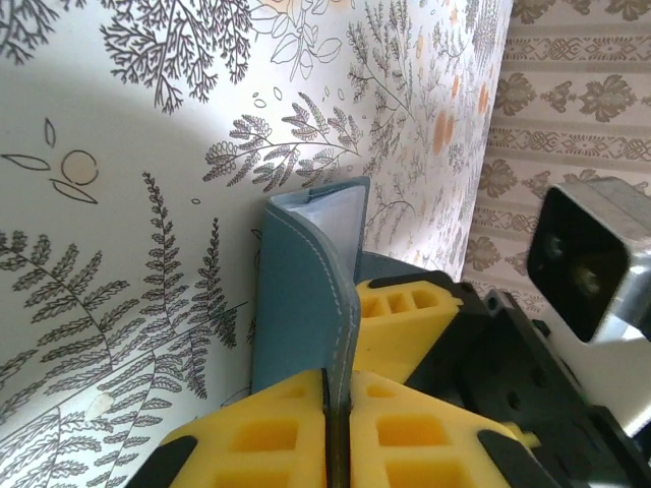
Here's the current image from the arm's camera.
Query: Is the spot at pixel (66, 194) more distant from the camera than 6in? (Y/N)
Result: N
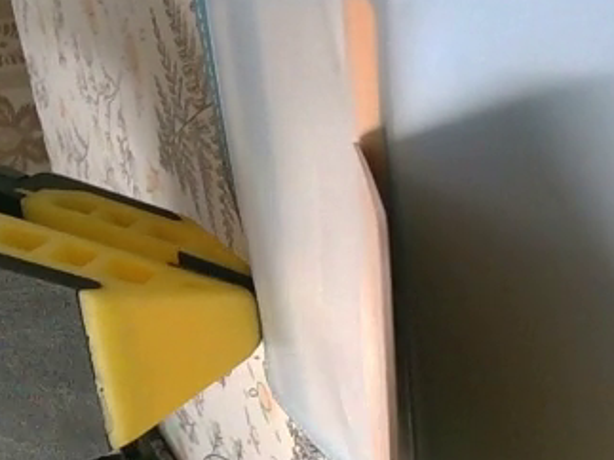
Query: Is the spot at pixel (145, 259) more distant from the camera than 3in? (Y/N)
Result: Y
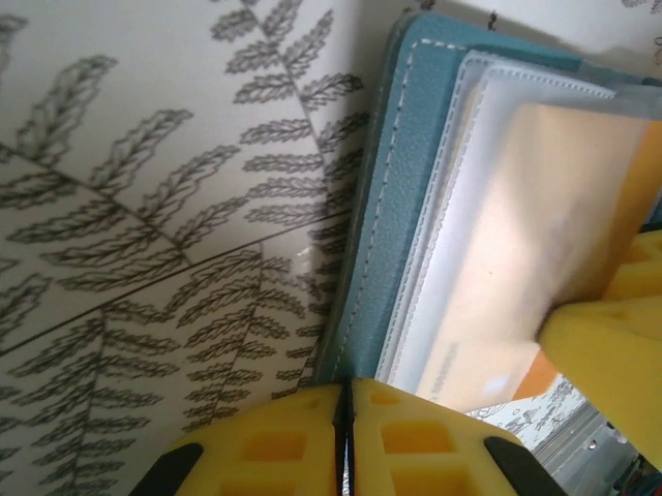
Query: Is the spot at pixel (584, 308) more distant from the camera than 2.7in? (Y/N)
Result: Y
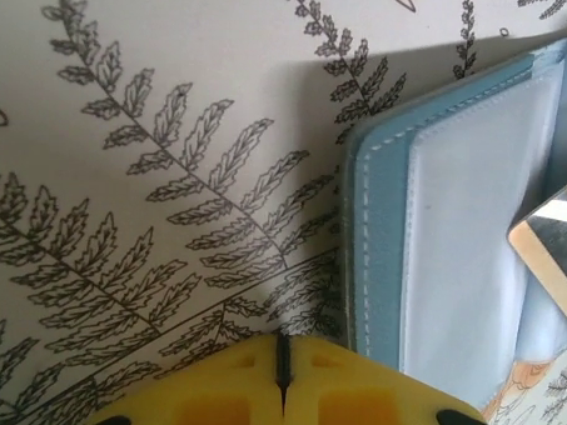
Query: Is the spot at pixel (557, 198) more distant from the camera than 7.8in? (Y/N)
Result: N
